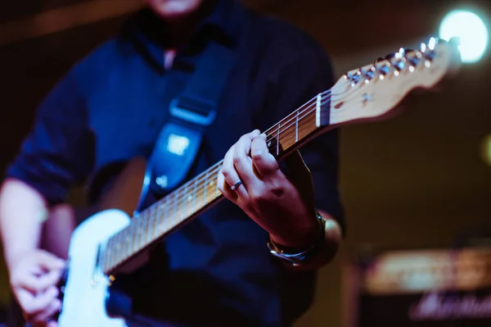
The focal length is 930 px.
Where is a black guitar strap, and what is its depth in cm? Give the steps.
Location: (188, 121)
Edges: (139, 208), (224, 46)
Apparent span = sqrt((224 - 139)^2 + (208 - 46)^2) = 183 px
Physical span ≈ 29.4 cm
Distance = focal length * physical span / apparent span = 930 * 29.4 / 183 = 149.4 cm
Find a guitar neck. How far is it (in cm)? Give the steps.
Location: (209, 186)
Edges: (104, 260), (330, 97)
Apparent span = sqrt((330 - 104)^2 + (260 - 97)^2) = 279 px
Physical span ≈ 40.1 cm
Distance = focal length * physical span / apparent span = 930 * 40.1 / 279 = 133.7 cm
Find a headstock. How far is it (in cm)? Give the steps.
Location: (390, 80)
Edges: (330, 111), (457, 49)
Apparent span = sqrt((457 - 330)^2 + (111 - 49)^2) = 141 px
Physical span ≈ 17.3 cm
Distance = focal length * physical span / apparent span = 930 * 17.3 / 141 = 114.1 cm
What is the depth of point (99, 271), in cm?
143.9
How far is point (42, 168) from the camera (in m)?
1.723
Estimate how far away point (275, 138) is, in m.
1.244
